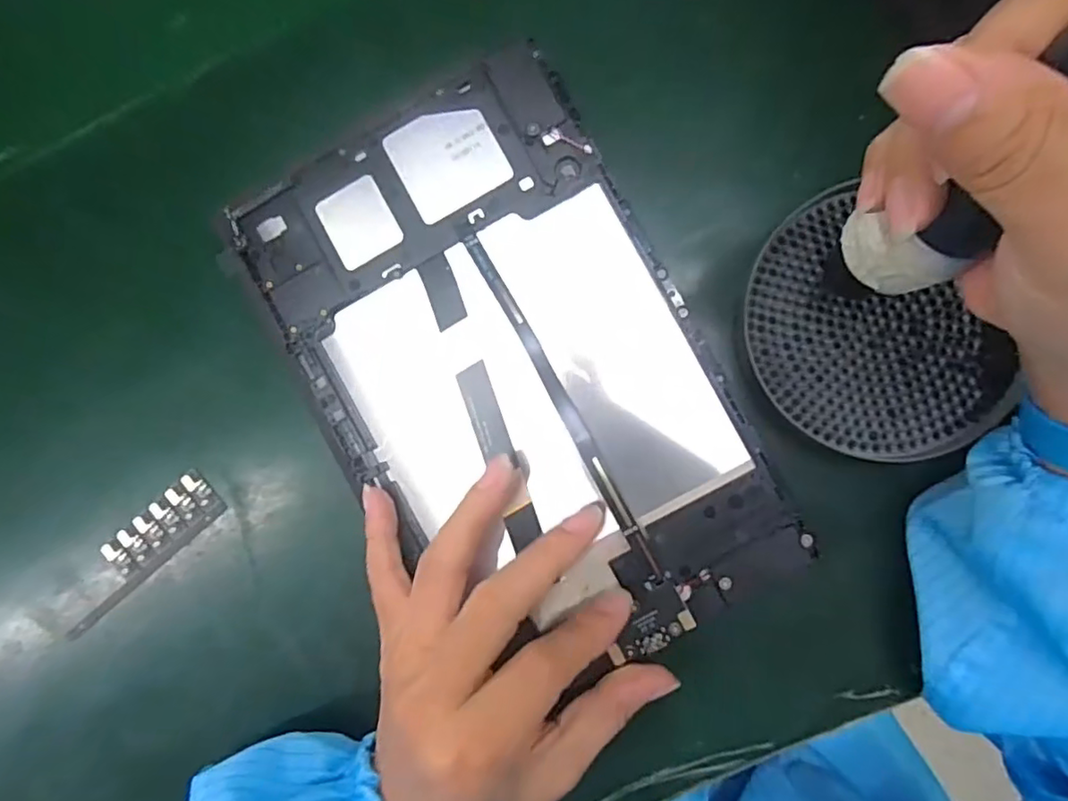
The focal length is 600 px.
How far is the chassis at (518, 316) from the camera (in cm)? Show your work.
Endpoints: (365, 128), (662, 648)
True span ≈ 24.2 cm
Span in pixels = sqrt((662 - 365)^2 + (648 - 128)^2) = 599 px
Depth = focal length * true span / span in pixels = 600 * 24.2 / 599 = 24.2 cm
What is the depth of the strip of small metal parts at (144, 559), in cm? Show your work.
Endpoints: (66, 636), (222, 499)
True span ≈ 9.7 cm
Span in pixels = sqrt((222 - 66)^2 + (636 - 499)^2) = 208 px
Depth = focal length * true span / span in pixels = 600 * 9.7 / 208 = 28.0 cm
